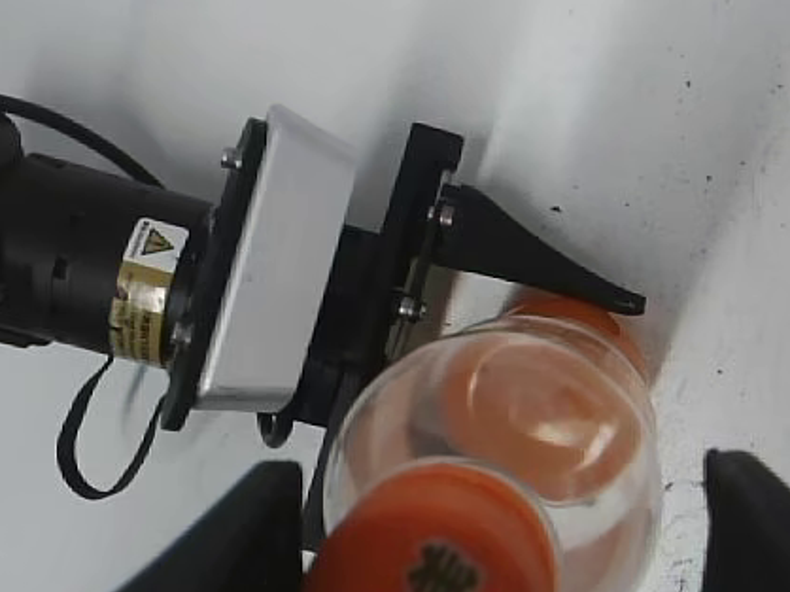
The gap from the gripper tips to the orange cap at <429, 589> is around 0.7 inches.
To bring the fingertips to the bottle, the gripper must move 0.1 inches to the left, 0.3 inches up and 0.2 inches back.
